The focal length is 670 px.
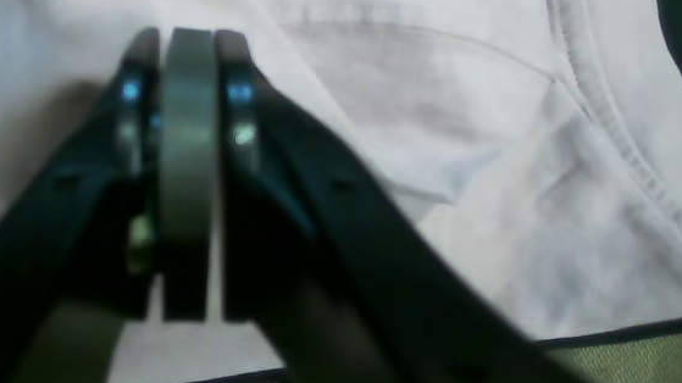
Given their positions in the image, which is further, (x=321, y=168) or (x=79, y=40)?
(x=79, y=40)

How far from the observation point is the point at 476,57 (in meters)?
0.183

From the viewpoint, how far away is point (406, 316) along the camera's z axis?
2.63 inches

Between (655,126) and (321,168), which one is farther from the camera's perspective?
(655,126)

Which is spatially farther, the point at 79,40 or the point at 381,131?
the point at 381,131

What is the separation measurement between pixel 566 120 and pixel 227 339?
120 mm

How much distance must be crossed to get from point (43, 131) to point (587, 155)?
15.4 centimetres

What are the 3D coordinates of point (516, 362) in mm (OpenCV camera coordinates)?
(14, 15, 64)

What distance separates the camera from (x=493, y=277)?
21.4 cm

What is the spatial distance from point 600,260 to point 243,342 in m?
0.106

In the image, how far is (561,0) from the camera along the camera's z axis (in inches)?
8.32

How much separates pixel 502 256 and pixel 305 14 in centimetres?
9.3

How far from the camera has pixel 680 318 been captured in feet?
0.689

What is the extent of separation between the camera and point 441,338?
65 millimetres

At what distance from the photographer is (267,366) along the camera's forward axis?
8.33 inches

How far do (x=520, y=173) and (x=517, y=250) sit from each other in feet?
0.075

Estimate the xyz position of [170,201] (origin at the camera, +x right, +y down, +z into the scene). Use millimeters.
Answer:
(-22, 1, 86)

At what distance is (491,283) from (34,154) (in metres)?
0.139

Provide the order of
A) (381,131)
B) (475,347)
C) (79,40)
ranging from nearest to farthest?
(475,347) → (79,40) → (381,131)

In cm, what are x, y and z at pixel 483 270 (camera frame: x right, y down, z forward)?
(4.0, 2.3, 21.3)

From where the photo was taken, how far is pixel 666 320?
21.2 cm

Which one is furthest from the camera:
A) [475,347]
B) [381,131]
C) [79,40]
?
[381,131]

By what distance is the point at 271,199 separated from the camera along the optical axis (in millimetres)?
85
